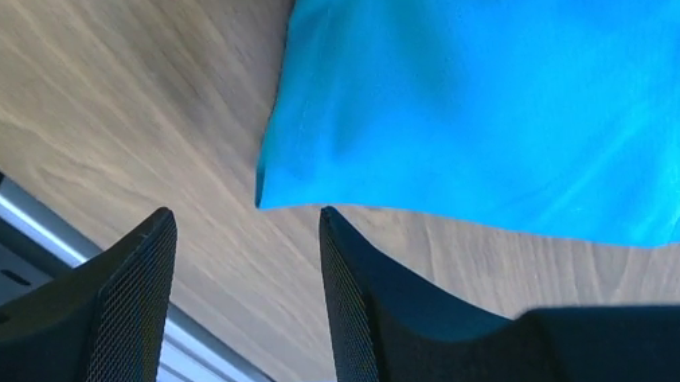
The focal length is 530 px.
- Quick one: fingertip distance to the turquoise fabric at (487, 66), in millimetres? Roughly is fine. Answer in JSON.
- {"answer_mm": 76}
